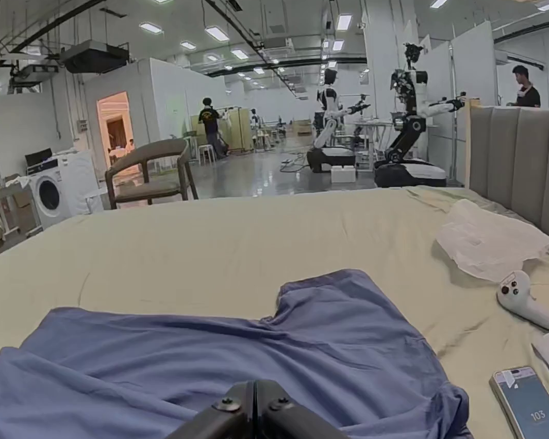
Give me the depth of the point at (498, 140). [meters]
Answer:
It's 0.824 m away.
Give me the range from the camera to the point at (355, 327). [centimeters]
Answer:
Somewhere near 38.7 cm.
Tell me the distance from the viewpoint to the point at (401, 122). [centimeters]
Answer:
261.1 cm or so.
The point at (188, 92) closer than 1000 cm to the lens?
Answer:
Yes
